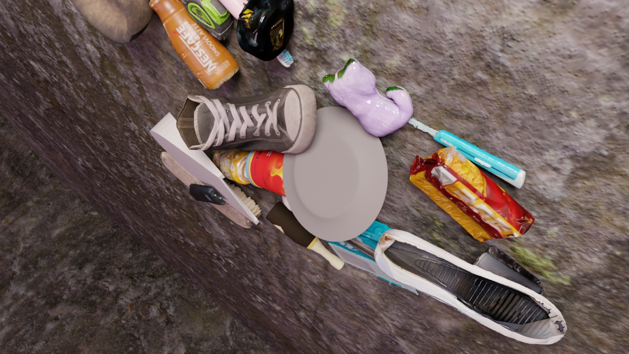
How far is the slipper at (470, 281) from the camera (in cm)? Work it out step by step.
Edges: (380, 237), (566, 329)
Actual size across the line of sight ≈ 28.4 cm
Size in the image = √((566 - 380)² + (329 - 237)²) = 208 px
Focal length ≈ 450 px
Depth = focal length × actual size / size in the image = 450 × 28.4 / 208 = 61.4 cm
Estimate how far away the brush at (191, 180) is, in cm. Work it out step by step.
Edges: (160, 153), (251, 222)
Actual size across the line of sight ≈ 26.3 cm
Size in the image = √((251 - 160)² + (222 - 153)²) = 114 px
Depth = focal length × actual size / size in the image = 450 × 26.3 / 114 = 103.8 cm
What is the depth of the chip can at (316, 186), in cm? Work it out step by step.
Edges: (246, 179), (387, 179)
Actual size across the line of sight ≈ 21.3 cm
Size in the image = 387 - 246 = 141 px
Depth = focal length × actual size / size in the image = 450 × 21.3 / 141 = 68.0 cm
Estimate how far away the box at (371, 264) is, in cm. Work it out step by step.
Edges: (377, 220), (409, 290)
Actual size across the line of sight ≈ 13.4 cm
Size in the image = √((409 - 377)² + (290 - 220)²) = 77 px
Depth = focal length × actual size / size in the image = 450 × 13.4 / 77 = 78.3 cm
